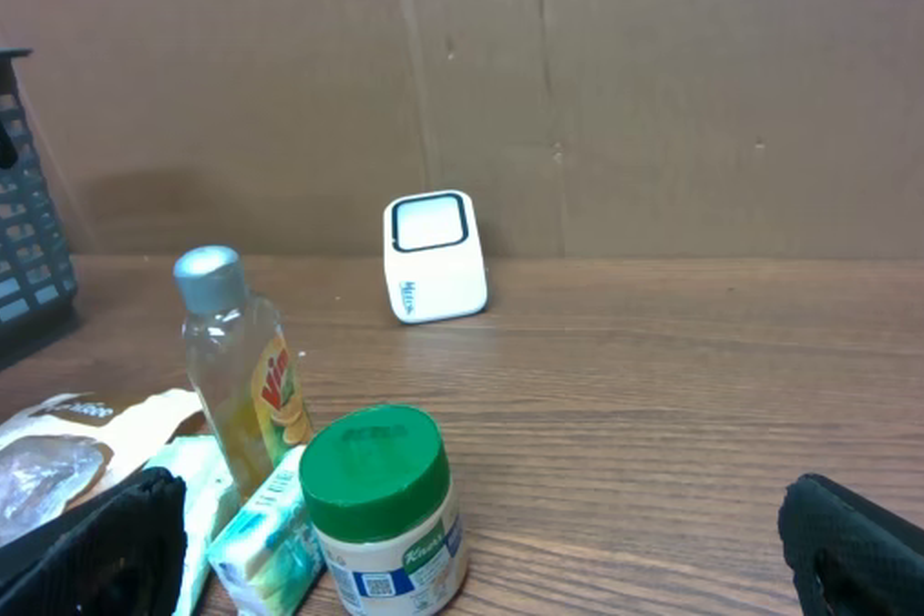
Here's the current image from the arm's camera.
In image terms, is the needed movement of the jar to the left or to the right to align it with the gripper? right
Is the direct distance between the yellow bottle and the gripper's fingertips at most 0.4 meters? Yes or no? yes
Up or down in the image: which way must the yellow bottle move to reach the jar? down
